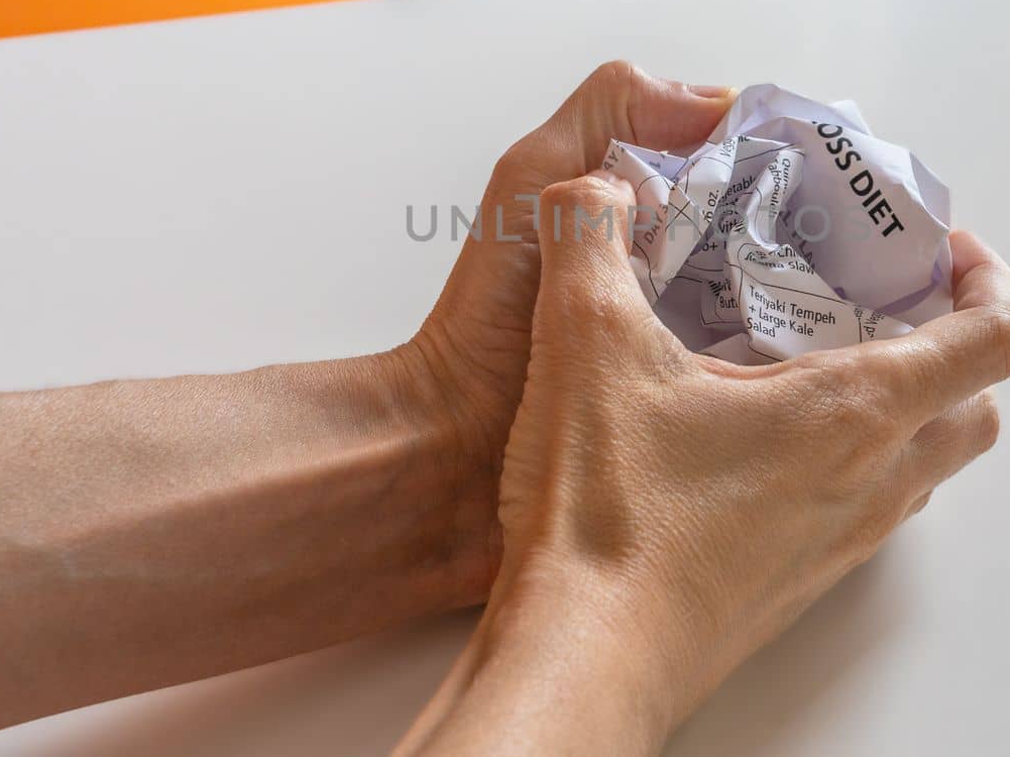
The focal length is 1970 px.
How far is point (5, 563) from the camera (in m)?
0.410
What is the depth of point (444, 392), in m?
0.473
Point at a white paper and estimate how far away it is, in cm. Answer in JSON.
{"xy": [787, 232], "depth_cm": 48.5}
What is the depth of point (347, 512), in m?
0.447
